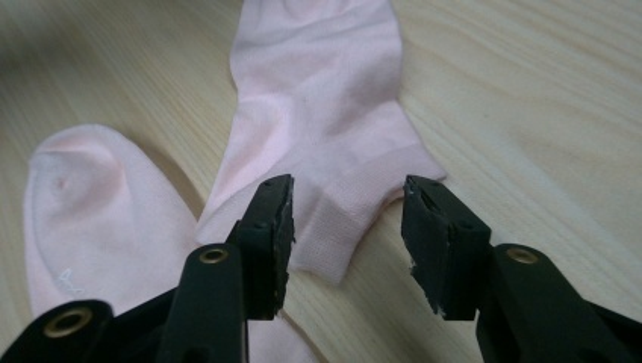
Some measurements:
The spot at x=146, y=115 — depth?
About 16.3 cm.

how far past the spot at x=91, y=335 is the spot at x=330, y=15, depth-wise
Close to 10.8 cm.

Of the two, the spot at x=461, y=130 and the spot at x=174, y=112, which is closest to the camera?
Should be the spot at x=461, y=130.

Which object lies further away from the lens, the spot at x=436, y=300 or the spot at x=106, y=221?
The spot at x=106, y=221 is further away.

